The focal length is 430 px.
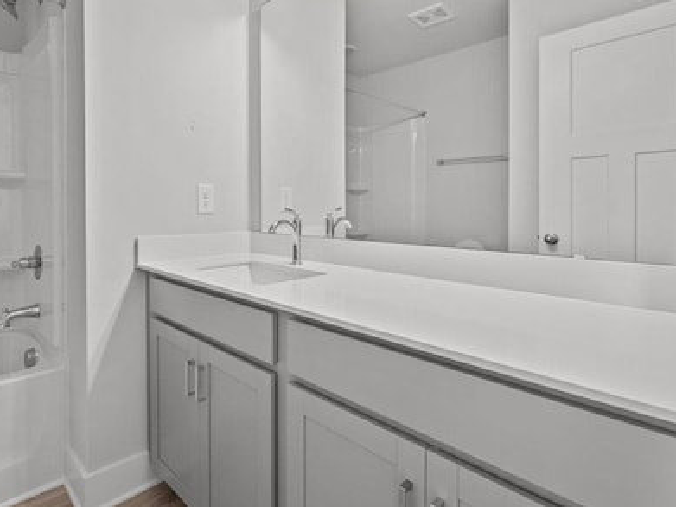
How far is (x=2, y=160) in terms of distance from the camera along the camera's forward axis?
1.95m

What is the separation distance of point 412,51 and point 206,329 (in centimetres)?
110

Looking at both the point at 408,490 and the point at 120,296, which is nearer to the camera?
the point at 408,490

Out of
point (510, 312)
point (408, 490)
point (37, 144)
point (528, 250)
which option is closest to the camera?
point (408, 490)

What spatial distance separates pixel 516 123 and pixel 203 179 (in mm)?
1202

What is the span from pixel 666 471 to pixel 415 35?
4.13ft

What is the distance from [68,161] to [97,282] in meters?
0.49

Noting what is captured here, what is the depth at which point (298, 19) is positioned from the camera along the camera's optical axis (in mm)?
1738

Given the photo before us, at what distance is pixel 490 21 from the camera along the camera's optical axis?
48.7 inches

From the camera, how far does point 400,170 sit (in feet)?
4.90

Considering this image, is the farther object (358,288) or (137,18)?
(137,18)

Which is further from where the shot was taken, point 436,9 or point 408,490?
point 436,9

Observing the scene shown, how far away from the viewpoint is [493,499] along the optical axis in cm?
75

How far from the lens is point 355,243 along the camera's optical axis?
1646mm

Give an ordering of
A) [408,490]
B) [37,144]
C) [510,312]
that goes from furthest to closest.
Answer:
[37,144] → [510,312] → [408,490]

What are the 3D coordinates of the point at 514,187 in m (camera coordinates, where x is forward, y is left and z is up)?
(1.25, -0.47, 0.19)

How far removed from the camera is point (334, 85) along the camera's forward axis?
5.39ft

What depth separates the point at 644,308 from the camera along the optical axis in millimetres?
1081

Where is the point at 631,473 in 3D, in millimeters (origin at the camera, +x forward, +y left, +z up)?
(626, -358, -268)

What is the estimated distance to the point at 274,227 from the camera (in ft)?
6.10

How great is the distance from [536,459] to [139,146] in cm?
152

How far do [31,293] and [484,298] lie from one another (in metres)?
1.99

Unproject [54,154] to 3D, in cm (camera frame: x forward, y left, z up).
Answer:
(157, 115, 40)
